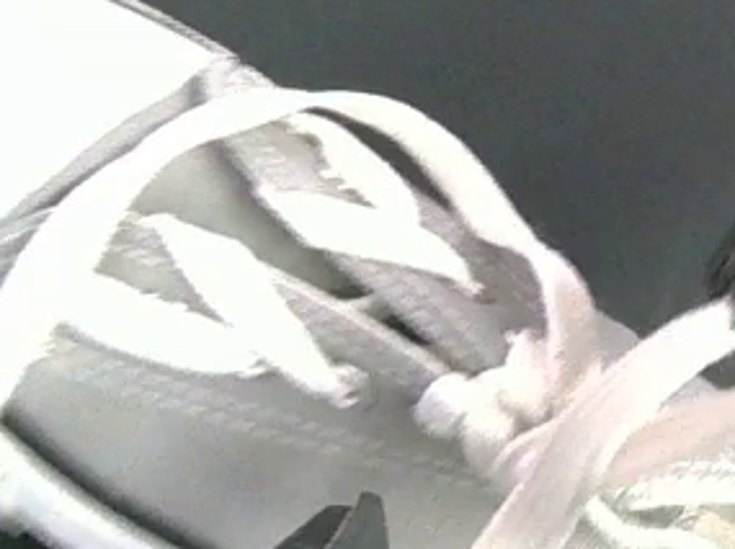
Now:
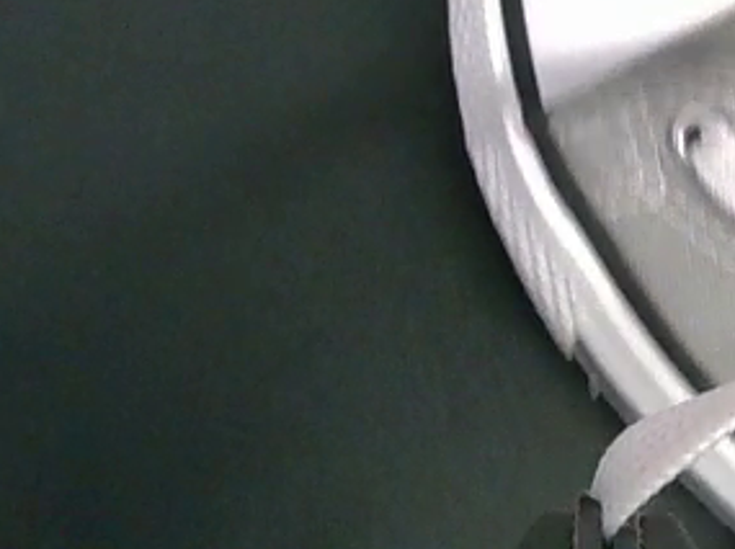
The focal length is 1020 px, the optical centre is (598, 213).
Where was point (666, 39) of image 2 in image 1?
[23, 201]
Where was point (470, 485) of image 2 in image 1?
out of view
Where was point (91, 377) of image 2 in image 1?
out of view
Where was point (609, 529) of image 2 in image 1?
on the gripper
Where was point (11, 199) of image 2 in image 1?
out of view
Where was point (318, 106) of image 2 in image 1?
out of view
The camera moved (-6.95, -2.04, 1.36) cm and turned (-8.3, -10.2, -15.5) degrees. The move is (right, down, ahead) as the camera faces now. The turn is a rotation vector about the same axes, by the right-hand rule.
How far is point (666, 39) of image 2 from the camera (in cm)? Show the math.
Match in image 1: (23, 201)
Lens distortion: small
Corrected for the turn = (23, 201) rotated by (8.3, 10.2, 15.5) degrees = (273, -62)
Parallax in x = 273 − 666 = -393 px
Pixels from centre = 273 − 598 = -325 px
Depth = (focal length × move right − pixels from centre × move ahead) / parallax = (1020 × (-6.95) − (-325) × 1.36) / (-393) = (-7089 − (-442)) / (-393) = -6647 / (-393) = 16.9 cm
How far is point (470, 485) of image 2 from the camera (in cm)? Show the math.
Match in image 1: out of view, so can't triangulate
Depth ≈ 17.3 cm
